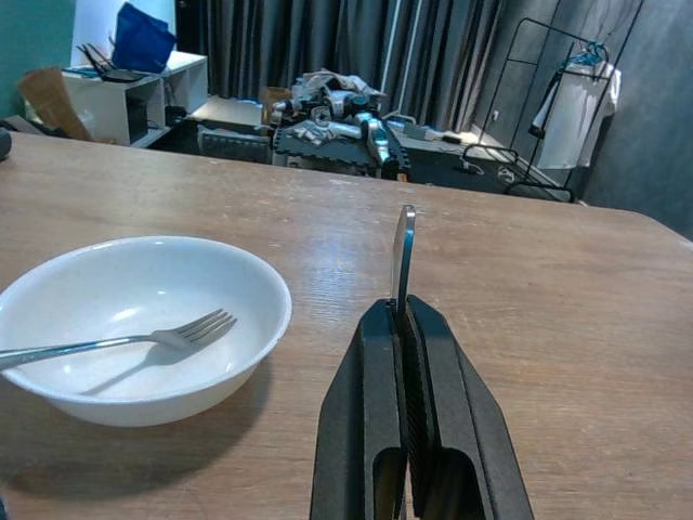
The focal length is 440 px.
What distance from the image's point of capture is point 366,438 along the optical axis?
0.222ft

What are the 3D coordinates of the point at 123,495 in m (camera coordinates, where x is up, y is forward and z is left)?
(-0.108, 0.195, 0.101)

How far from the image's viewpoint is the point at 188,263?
307mm

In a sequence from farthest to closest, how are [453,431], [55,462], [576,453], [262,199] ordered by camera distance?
[262,199], [576,453], [55,462], [453,431]

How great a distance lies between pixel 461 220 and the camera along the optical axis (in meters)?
0.56

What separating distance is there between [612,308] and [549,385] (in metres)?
0.16

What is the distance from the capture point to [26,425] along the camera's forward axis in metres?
0.22

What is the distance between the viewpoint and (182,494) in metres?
0.20

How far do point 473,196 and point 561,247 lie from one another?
159mm

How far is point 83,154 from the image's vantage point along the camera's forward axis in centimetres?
56.1

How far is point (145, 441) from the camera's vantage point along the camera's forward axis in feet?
0.72

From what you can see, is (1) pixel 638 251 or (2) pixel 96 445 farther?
(1) pixel 638 251

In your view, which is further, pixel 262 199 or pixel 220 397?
pixel 262 199

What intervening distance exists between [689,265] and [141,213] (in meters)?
0.65

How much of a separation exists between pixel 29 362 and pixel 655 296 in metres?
0.54

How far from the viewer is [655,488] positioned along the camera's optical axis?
245mm

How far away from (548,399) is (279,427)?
18.1 cm

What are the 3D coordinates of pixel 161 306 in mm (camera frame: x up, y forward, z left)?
(-35, 297, 127)

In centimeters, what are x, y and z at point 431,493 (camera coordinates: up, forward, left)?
(-3.8, 7.0, -1.4)

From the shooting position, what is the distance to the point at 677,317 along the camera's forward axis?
0.42m

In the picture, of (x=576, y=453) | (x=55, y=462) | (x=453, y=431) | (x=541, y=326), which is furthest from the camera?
(x=541, y=326)

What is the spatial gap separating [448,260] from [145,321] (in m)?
0.29
